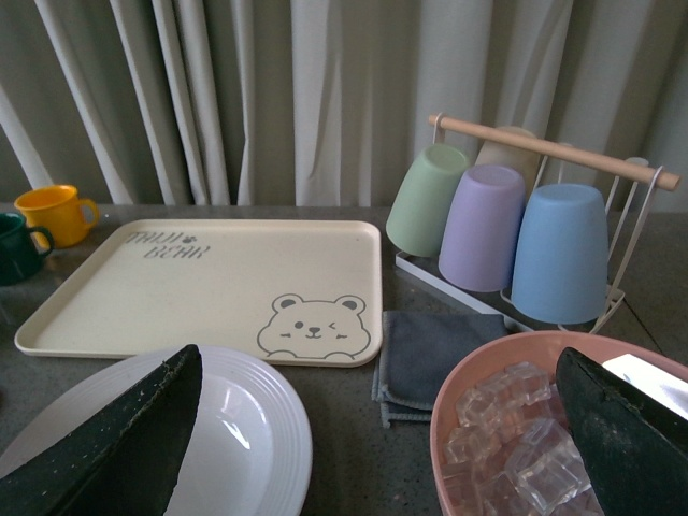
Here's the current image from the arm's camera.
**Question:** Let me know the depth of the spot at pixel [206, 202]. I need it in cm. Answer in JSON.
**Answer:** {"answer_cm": 70.8}

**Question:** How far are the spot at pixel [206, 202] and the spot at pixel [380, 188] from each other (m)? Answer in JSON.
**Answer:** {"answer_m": 0.286}

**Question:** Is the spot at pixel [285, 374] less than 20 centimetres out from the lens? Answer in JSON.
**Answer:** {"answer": false}

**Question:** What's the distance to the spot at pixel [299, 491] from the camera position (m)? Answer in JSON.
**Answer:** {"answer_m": 0.271}

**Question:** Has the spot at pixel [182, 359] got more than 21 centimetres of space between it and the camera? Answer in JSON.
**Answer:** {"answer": false}

